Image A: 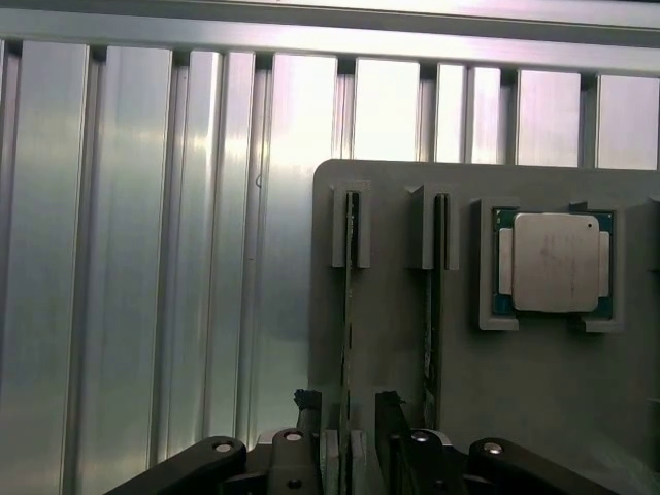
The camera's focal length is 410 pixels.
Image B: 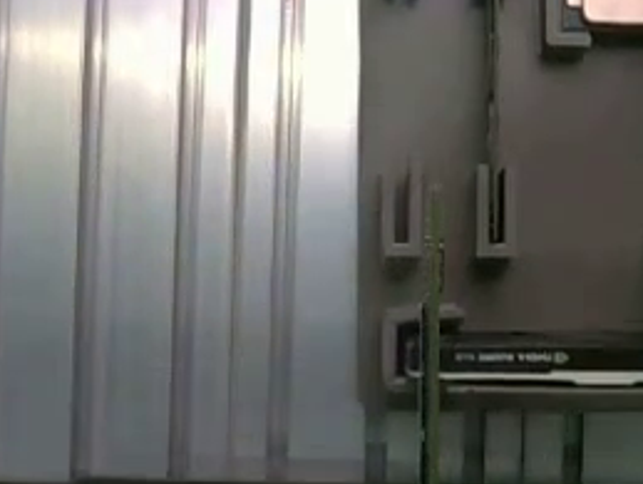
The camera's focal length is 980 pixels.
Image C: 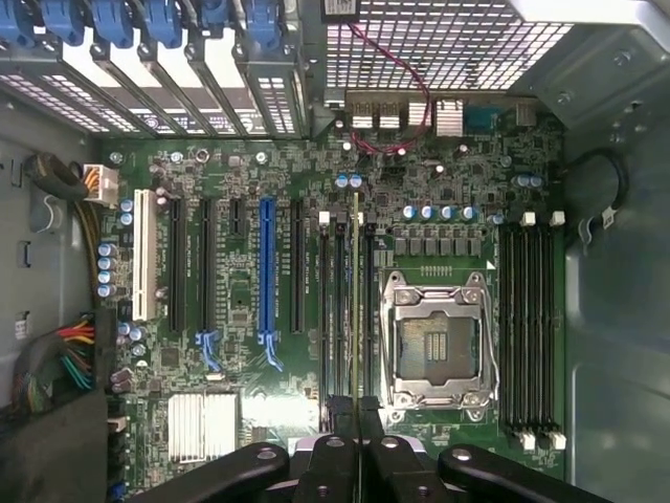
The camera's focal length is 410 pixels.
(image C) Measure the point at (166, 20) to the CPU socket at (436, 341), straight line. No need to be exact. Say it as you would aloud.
twenty-four centimetres
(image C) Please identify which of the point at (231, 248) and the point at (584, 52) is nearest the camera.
the point at (584, 52)
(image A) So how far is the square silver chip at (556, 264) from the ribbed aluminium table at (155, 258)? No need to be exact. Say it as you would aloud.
eighteen centimetres
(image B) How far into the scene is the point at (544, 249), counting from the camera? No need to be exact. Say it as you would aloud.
thirty-nine centimetres
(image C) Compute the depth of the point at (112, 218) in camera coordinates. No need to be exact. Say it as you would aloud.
twenty-eight centimetres
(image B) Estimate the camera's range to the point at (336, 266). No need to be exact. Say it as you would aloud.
forty centimetres
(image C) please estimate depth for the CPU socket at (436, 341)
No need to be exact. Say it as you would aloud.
twenty-eight centimetres
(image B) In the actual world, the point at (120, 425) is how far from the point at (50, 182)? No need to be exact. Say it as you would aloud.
ten centimetres
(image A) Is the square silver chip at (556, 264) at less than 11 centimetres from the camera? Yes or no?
no
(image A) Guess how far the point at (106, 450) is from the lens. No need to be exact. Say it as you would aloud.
nineteen centimetres
